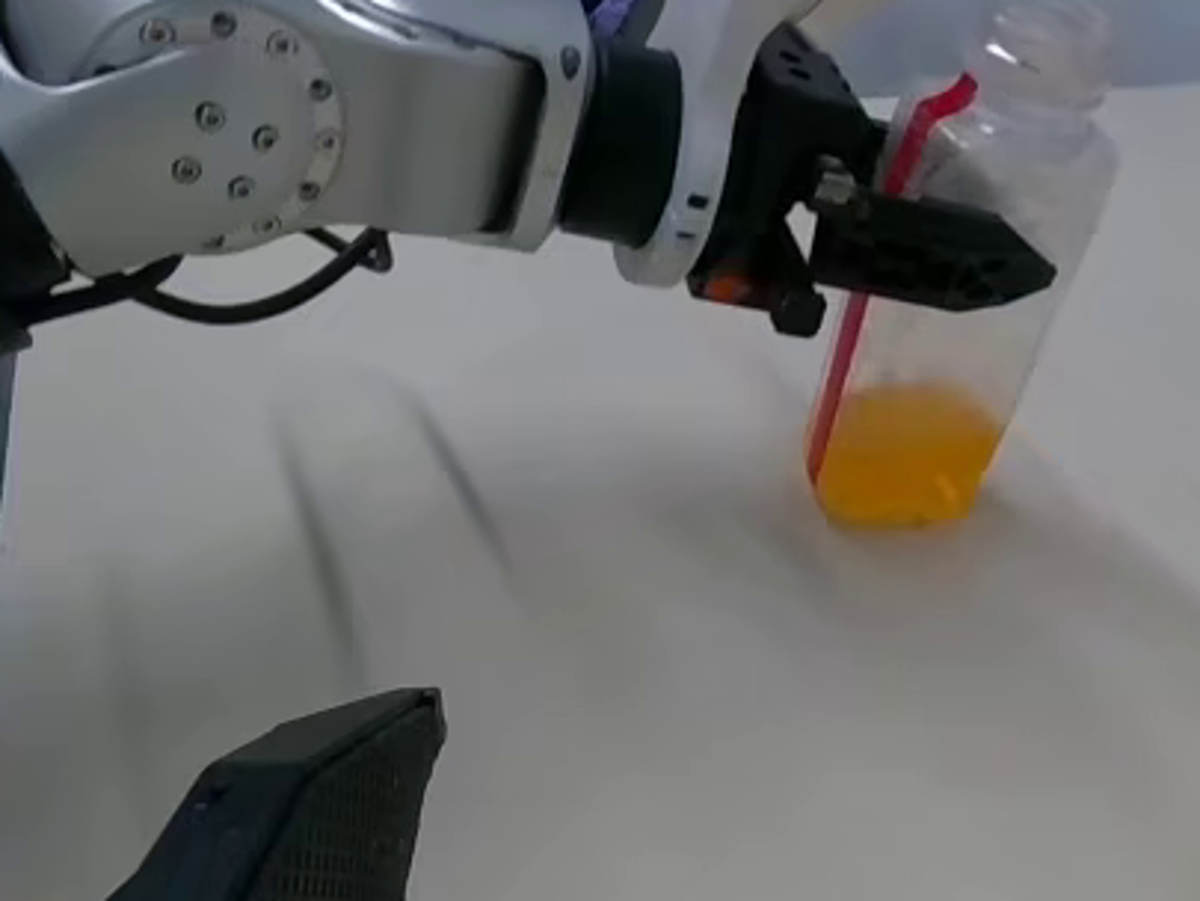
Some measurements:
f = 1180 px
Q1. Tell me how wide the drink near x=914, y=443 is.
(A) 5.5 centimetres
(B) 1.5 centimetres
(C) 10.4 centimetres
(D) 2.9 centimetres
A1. (A)

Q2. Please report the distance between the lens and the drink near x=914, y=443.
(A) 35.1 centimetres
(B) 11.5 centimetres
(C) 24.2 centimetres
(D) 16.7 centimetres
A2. (A)

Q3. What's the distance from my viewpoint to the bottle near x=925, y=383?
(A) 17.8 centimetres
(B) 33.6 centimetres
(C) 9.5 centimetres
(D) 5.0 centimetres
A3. (B)

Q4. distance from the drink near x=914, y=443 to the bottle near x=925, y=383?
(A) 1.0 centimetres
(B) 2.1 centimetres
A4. (B)

